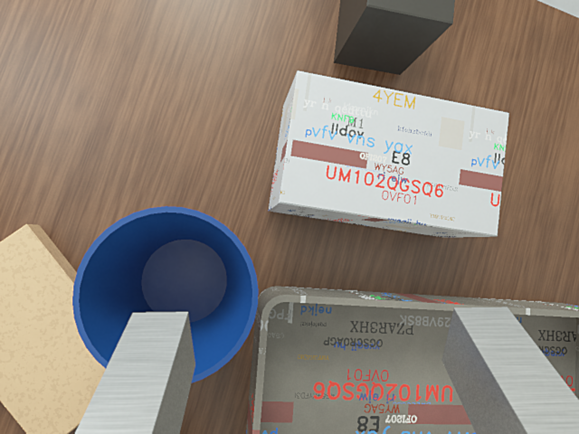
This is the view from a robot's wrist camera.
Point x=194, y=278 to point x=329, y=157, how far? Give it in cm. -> 12.6
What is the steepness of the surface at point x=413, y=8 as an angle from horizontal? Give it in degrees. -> 1
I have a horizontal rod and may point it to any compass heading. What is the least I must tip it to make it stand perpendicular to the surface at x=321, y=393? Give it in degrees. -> 90
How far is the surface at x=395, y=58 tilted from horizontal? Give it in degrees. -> 90
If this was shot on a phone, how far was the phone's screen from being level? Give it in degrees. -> 9
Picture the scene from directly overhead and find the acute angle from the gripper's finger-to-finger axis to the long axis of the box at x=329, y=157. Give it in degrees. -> 9
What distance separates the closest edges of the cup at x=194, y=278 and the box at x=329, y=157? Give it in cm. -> 3.3
